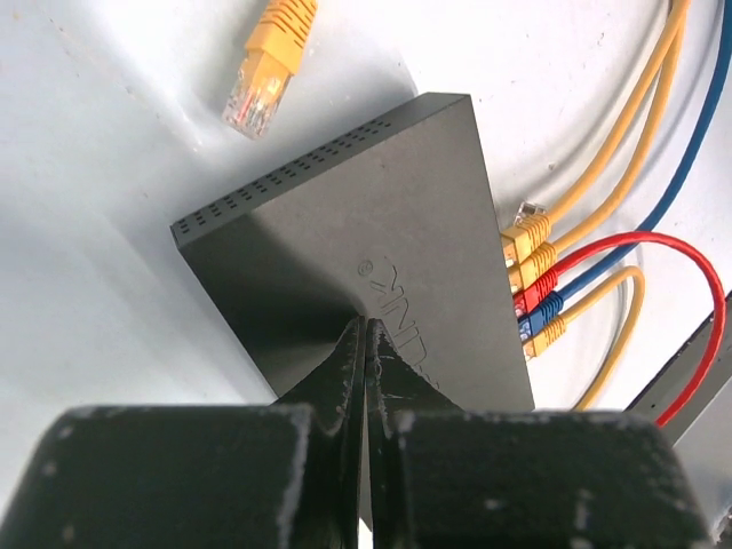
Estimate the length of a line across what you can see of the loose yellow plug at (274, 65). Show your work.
Actual size ≈ 1.4 cm
Edge pixels: (245, 56), (295, 73)
Apparent size = √((295 - 245)² + (73 - 56)²) = 53 px
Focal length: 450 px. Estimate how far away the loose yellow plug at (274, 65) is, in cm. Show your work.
Distance from the camera = focal length · actual size / apparent size = 450 · 1.4 / 53 = 11.9 cm
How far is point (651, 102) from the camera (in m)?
0.23
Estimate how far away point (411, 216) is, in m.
0.14
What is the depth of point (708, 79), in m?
0.25
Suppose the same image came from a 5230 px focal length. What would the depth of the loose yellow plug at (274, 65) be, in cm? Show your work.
Distance from the camera = focal length · actual size / apparent size = 5230 · 1.4 / 53 = 138.2 cm
